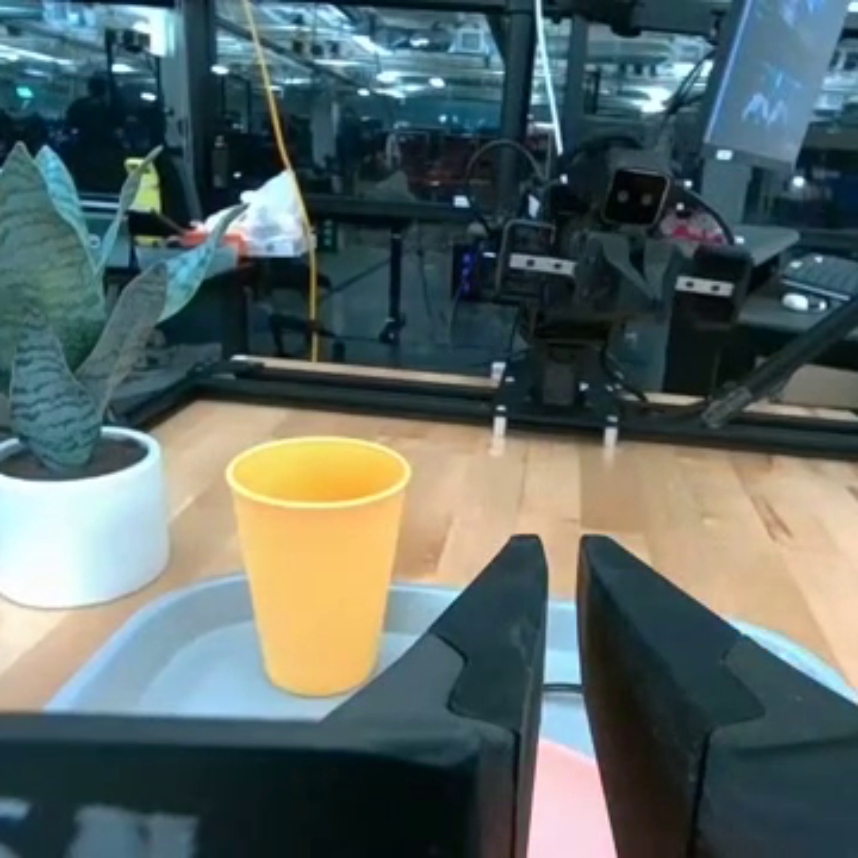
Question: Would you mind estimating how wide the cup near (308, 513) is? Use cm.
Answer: 6.5 centimetres

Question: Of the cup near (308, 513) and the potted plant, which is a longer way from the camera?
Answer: the potted plant

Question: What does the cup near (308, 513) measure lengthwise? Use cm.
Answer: 12.3 centimetres

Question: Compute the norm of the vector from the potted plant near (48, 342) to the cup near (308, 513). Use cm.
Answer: 18.2 centimetres

